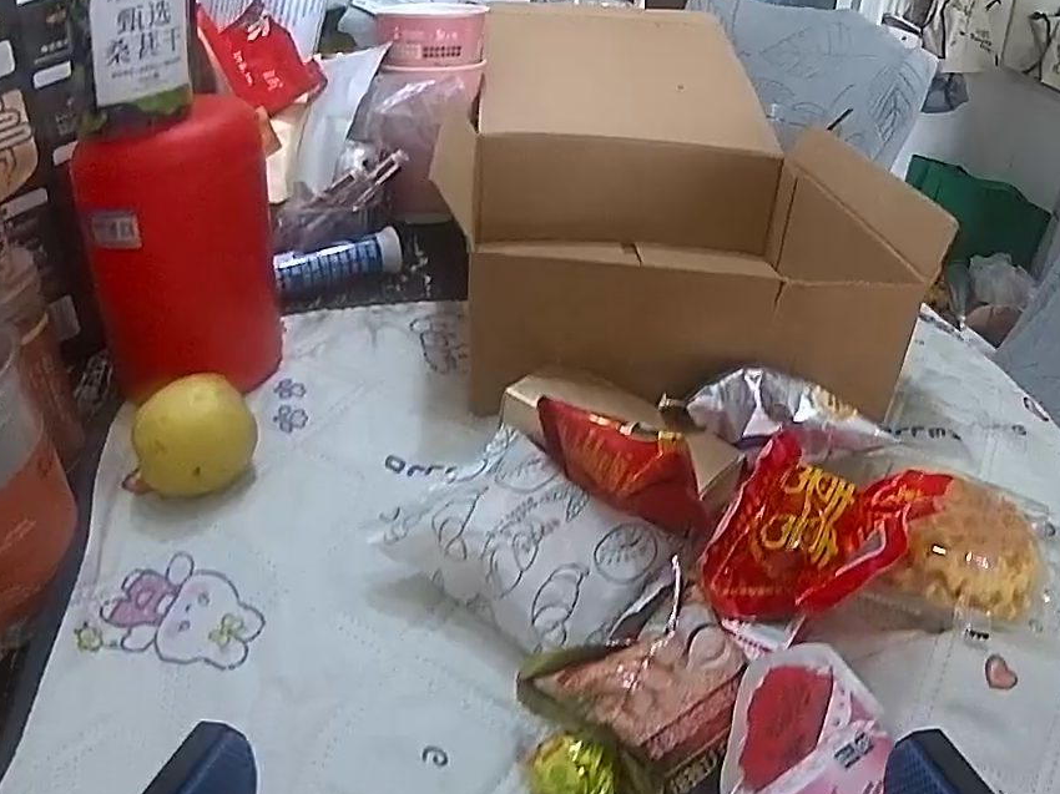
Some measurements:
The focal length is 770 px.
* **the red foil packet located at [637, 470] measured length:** 6.1 cm
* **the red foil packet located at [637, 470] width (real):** 3.0 cm
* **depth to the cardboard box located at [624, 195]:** 53.5 cm
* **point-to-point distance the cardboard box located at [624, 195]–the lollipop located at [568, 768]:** 44.4 cm
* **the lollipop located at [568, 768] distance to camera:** 22.1 cm
